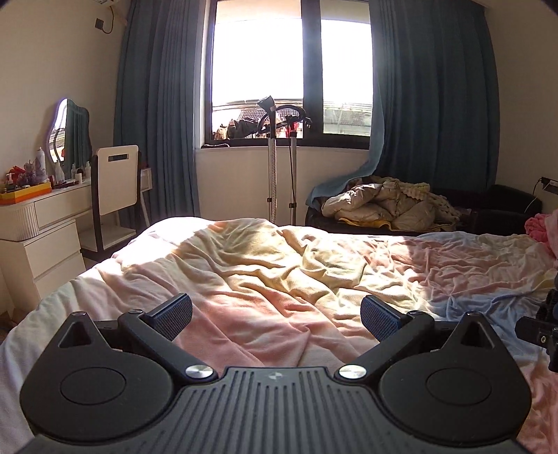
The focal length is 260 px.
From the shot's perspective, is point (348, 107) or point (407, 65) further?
point (348, 107)

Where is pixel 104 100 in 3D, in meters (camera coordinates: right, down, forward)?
(-1.309, -1.017, 1.480)

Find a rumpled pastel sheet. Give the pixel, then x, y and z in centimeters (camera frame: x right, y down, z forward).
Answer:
(279, 265), at (0.7, 6.0, 49.7)

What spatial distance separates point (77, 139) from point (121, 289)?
60.59 inches

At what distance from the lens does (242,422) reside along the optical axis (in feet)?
0.15

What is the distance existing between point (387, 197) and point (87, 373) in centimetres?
142.6

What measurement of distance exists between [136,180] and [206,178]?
60.5 centimetres

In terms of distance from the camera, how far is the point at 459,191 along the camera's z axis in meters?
1.63

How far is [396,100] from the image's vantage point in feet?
4.84

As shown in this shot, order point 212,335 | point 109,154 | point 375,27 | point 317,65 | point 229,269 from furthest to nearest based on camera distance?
point 317,65, point 375,27, point 109,154, point 229,269, point 212,335

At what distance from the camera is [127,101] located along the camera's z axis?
160.8 centimetres

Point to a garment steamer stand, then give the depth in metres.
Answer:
(272, 168), 1.507 metres

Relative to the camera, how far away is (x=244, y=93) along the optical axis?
182.8cm

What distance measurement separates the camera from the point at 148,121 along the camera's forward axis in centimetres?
166.2

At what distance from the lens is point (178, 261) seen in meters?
0.50

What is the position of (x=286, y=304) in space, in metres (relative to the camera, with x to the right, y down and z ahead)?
(0.017, 0.111, 0.405)

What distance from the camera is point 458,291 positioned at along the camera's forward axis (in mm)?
438

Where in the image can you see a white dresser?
(38,244)

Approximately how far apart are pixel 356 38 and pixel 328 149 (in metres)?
0.98
